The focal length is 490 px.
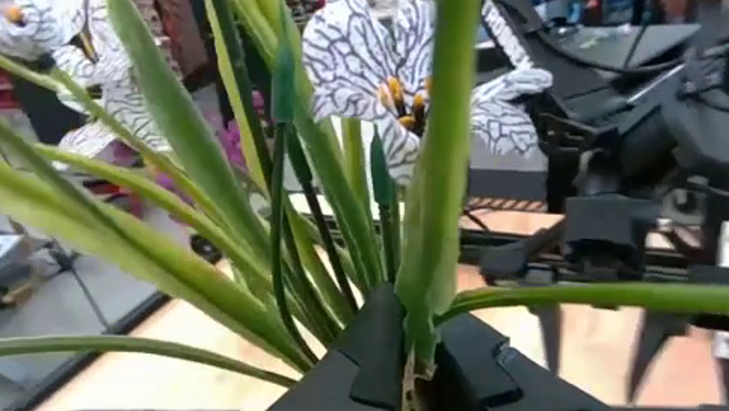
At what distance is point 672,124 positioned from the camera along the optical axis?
0.371m

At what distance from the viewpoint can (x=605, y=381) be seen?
52.1 centimetres

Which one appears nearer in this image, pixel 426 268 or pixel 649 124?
pixel 426 268

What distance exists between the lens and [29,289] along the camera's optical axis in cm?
257.8

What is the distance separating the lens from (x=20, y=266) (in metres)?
2.710

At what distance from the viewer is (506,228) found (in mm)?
815

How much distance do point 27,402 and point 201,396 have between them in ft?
0.733

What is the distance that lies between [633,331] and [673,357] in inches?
2.04

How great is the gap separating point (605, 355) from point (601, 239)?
0.264 m

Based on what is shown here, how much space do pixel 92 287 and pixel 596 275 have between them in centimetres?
277.6

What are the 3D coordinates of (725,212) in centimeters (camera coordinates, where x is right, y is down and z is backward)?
(40.6, 0.8, -55.6)

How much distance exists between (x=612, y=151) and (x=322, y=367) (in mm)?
408

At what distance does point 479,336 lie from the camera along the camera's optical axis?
0.077 m

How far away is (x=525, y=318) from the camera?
629mm

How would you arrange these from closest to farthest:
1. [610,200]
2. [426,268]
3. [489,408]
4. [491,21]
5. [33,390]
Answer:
[489,408] < [426,268] < [610,200] < [491,21] < [33,390]

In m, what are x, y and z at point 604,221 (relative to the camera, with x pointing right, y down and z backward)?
(0.177, 0.012, -0.365)

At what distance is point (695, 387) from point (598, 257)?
0.800 ft

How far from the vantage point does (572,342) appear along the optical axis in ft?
1.904

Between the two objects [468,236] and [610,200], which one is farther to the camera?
[468,236]

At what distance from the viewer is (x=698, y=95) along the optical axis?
39.3 centimetres

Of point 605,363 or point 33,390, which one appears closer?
point 605,363

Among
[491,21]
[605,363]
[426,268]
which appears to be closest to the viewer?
[426,268]

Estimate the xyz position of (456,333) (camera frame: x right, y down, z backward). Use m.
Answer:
(0.015, 0.020, -0.078)
